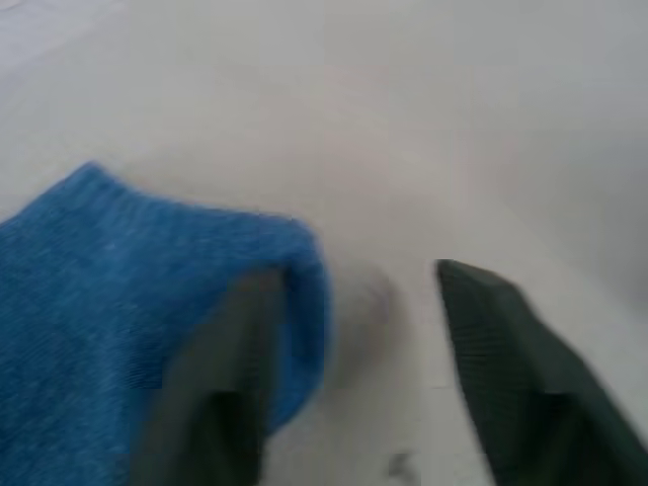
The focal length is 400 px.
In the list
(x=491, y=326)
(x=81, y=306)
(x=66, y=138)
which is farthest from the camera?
(x=66, y=138)

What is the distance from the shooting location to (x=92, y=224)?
0.357 ft

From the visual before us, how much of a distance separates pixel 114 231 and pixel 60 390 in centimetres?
4.1

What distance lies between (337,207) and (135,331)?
65mm

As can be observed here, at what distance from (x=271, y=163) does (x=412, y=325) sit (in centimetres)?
6.6

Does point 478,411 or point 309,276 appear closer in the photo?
point 478,411

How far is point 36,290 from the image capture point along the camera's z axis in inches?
3.88

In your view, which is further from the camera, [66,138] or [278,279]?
[66,138]

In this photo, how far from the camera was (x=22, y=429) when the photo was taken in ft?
0.28

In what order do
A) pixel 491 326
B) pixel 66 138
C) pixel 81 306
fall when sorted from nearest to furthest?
pixel 491 326 < pixel 81 306 < pixel 66 138

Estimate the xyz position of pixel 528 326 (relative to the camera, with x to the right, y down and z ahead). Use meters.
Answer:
(0.036, 0.014, 0.069)

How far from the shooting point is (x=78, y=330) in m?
0.09

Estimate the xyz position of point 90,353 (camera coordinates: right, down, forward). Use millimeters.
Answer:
(-53, 25, 91)

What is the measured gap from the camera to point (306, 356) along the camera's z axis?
99 millimetres

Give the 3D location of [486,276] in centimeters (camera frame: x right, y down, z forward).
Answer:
(3.5, 0.7, 8.7)

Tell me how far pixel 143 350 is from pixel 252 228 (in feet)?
0.13

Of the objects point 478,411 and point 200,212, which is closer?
point 478,411

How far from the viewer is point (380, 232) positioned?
12.1 centimetres

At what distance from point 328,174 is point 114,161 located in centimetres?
6.6

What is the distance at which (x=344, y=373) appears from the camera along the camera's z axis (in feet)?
0.32

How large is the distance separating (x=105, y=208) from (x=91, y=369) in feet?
0.15

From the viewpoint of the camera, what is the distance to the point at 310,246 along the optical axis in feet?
0.35

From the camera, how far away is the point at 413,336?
0.10 metres
